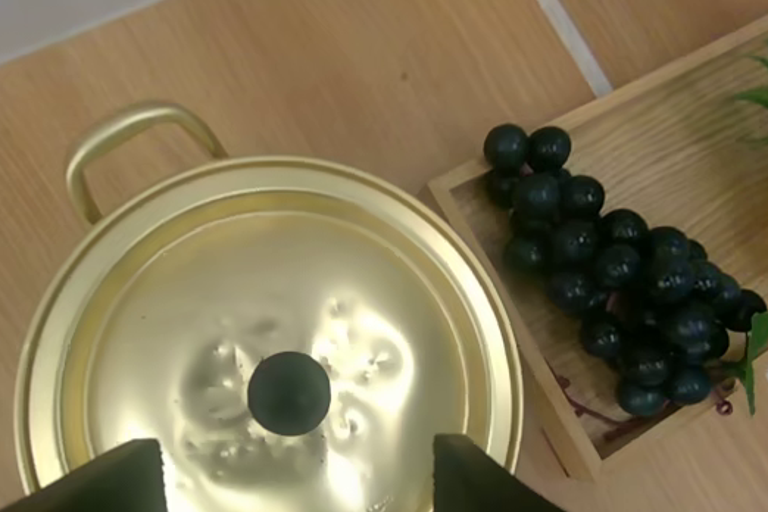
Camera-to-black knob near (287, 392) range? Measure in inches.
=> 6.7 inches.
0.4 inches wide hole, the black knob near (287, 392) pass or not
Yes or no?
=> No.
